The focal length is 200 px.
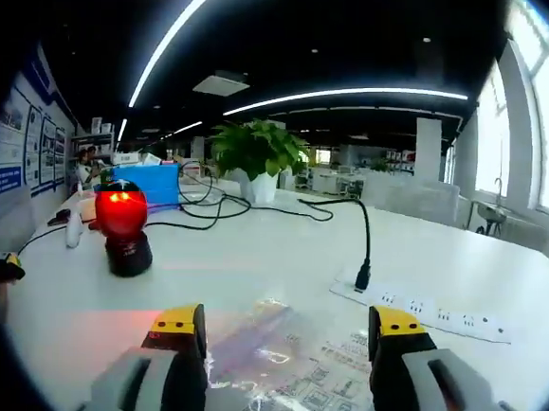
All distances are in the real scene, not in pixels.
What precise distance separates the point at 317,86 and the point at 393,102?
174.6cm

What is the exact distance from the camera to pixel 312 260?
322 millimetres

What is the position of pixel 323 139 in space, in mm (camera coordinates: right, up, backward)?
(1319, 1818, -5195)

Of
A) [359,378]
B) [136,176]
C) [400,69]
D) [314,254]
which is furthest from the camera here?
[400,69]

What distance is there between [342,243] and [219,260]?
9.67 inches

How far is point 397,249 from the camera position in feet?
1.186

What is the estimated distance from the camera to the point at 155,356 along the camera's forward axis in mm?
50

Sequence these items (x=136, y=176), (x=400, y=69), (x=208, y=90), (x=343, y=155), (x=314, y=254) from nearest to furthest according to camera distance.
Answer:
(x=314, y=254), (x=136, y=176), (x=400, y=69), (x=208, y=90), (x=343, y=155)

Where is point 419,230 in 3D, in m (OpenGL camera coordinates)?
(0.434, -0.073, -0.488)

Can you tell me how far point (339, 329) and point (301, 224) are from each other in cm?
35.0

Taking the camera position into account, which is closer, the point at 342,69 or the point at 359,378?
the point at 359,378

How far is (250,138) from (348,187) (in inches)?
136.76

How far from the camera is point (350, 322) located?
17.7cm

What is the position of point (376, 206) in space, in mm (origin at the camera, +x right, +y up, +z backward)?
(449, -4, -807)

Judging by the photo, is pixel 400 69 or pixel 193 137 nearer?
pixel 400 69

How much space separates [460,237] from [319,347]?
603mm

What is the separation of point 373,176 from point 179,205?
31.80 inches

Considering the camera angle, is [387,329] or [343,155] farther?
[343,155]

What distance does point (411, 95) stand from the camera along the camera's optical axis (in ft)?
9.382

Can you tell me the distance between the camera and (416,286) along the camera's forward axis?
0.227 m

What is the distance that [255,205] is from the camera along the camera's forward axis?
706 mm

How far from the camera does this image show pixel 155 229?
16.62 inches

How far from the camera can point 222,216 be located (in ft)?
1.781
